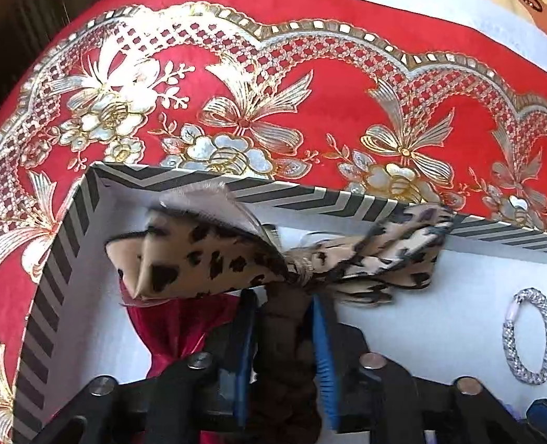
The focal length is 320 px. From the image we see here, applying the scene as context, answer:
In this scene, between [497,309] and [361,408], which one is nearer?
[361,408]

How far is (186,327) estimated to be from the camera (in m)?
0.117

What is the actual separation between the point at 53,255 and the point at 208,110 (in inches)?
5.18

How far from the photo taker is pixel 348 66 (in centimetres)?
20.0

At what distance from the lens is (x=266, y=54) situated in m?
0.199

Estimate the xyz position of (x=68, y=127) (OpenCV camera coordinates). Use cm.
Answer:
(-14.4, -6.6, 18.6)

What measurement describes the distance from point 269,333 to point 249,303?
0.052 ft

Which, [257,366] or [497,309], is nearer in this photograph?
[257,366]

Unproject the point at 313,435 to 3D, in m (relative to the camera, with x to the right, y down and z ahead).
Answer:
(0.015, 0.085, 0.107)

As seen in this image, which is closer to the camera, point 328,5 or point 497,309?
point 497,309

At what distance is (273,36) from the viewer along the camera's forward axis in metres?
0.202

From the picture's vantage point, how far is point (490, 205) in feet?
0.621

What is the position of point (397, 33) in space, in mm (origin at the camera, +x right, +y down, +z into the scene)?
(96, -149, 207)

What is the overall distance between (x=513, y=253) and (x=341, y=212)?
121 millimetres

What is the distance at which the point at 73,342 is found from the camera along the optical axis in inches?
4.74

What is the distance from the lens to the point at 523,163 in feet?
0.678

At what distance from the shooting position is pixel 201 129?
7.53 inches

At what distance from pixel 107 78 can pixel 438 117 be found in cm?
24.3

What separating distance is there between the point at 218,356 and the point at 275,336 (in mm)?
34

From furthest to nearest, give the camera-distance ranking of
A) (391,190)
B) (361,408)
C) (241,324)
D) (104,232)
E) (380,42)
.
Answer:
(380,42) > (391,190) > (104,232) > (241,324) > (361,408)

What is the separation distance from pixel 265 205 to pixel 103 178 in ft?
0.263

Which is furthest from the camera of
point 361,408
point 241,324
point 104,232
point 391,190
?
point 391,190

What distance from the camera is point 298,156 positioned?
7.44 inches
